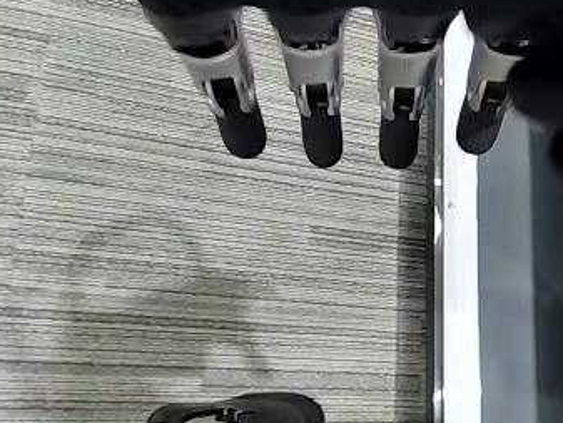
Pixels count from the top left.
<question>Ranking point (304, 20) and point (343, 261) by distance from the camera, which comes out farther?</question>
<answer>point (343, 261)</answer>
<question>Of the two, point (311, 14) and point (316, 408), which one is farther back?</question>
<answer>point (316, 408)</answer>
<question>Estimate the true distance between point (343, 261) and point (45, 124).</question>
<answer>36.2 cm</answer>
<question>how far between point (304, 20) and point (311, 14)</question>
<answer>4.8 cm</answer>
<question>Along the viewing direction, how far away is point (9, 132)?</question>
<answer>65.2 cm</answer>
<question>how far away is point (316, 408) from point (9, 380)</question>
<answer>31.3 cm</answer>
